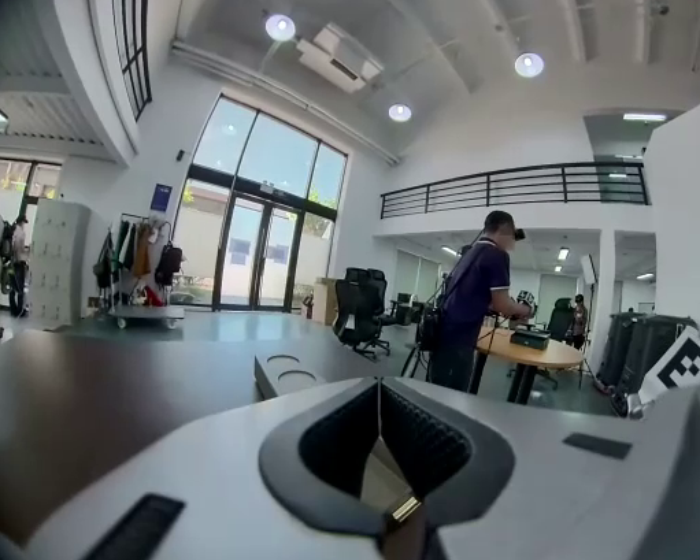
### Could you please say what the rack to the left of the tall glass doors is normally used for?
It is normally used for hanging up coats, clothes and bags.

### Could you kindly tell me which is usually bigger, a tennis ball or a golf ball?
A tennis ball.

### Camera distance of the point at (460,381)? Answer in m. A rough figure will do.
I'd say 0.9 meters.

### Say which is nearer to the lens: the box near (288,373) or the point at (299,149).
The box near (288,373) is in front.

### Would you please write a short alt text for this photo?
A person in a dark shirt stands at a round wooden table in a bright, high-ceilinged workspace with tall windows.

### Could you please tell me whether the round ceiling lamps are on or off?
The round ceiling lamps are on.

